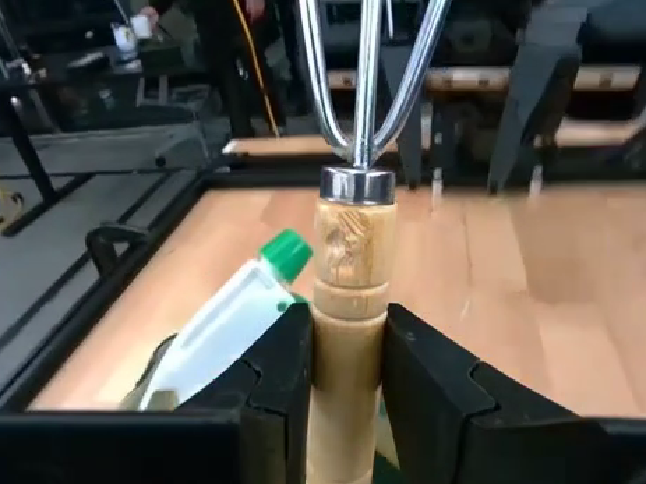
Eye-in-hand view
Estimate depth: the hand fork near (350, 275). Answer in centimetres. 9.0
Quick one: depth of point (579, 367), in centimetres? 32.1
Length of the straight line joining the hand fork near (350, 275) and point (53, 244), in centimetres? 262.2
How far does point (147, 255) sit from point (247, 173), in centimetres? 19.3
Quick one: depth of point (352, 374), in centimetres? 9.4
Am I right that point (147, 255) is closer to the camera than point (215, 373), or not? (Y/N) N
Range to point (247, 173), in centimetres? 62.3
